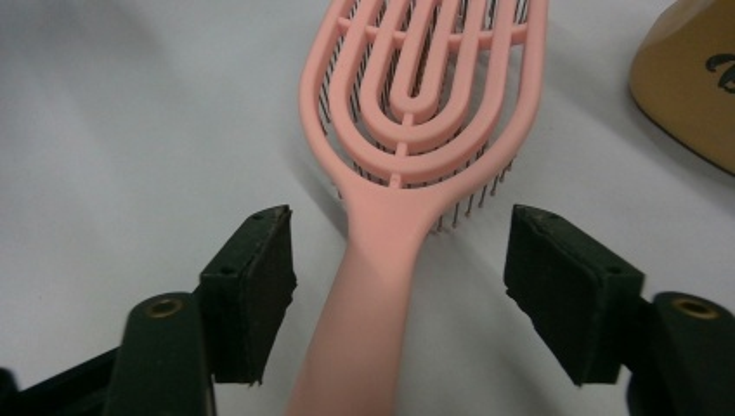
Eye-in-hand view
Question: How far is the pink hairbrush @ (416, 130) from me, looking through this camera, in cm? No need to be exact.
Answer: about 11 centimeters

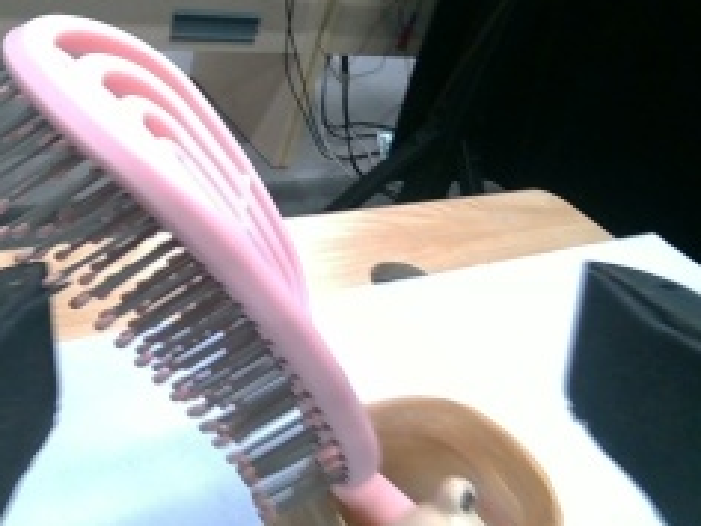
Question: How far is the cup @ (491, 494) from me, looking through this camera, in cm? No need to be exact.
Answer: about 22 centimeters

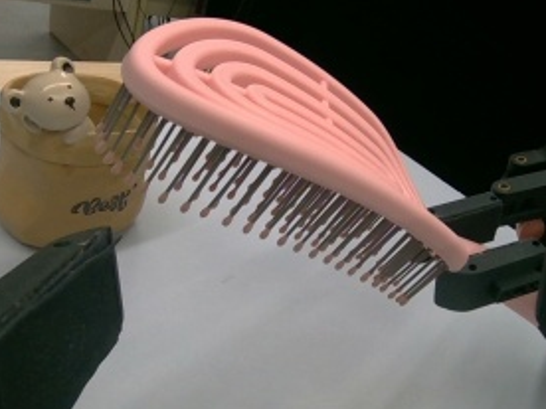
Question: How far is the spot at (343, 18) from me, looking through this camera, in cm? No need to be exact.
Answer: about 141 centimeters

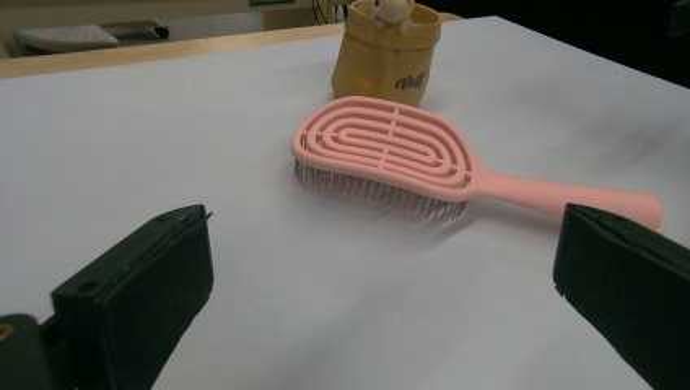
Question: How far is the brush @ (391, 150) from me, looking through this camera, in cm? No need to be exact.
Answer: about 21 centimeters

